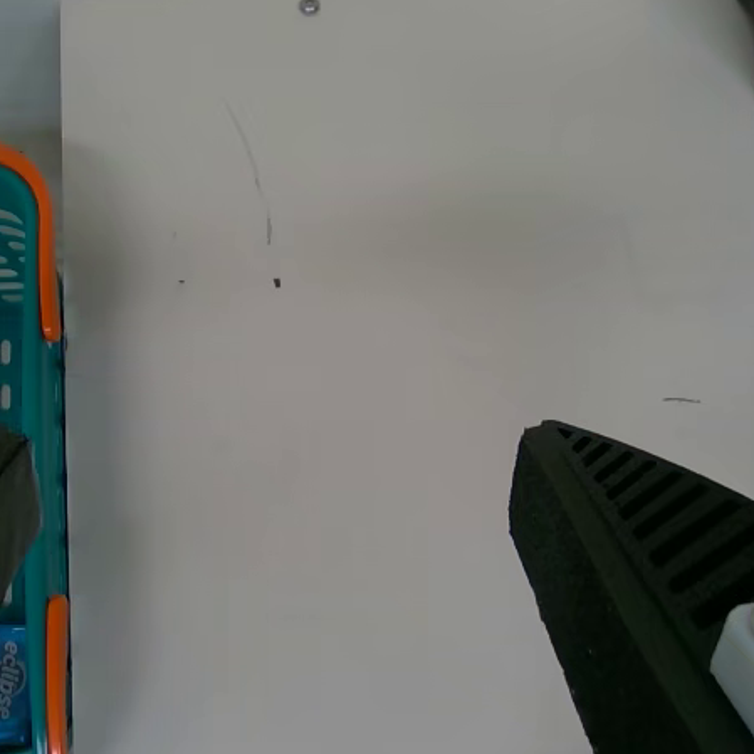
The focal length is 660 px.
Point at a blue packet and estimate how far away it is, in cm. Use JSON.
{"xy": [5, 682], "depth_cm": 44.1}
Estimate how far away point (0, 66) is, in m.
0.499
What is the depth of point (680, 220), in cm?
42.8
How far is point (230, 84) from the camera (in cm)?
43.7
